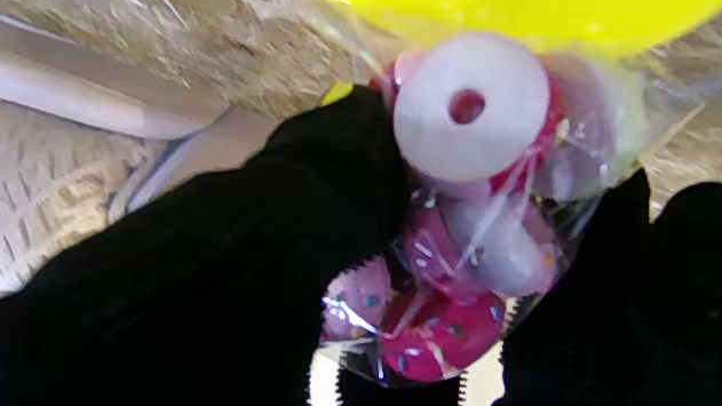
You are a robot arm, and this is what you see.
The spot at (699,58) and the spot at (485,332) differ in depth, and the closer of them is the spot at (485,332).
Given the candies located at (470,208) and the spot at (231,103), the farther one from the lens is the spot at (231,103).
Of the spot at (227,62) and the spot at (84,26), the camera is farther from the spot at (84,26).
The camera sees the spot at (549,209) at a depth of 103 mm.
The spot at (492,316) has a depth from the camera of 109 mm.
